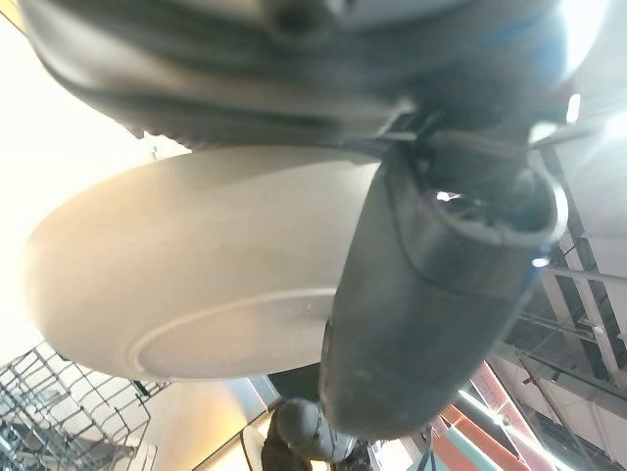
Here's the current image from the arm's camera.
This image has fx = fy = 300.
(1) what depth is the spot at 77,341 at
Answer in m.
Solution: about 0.083 m
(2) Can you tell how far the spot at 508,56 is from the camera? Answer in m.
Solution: about 0.043 m
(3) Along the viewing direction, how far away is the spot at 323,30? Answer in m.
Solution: about 0.042 m
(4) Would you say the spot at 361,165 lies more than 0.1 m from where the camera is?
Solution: nope
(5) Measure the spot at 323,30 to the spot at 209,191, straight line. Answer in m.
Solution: about 0.042 m
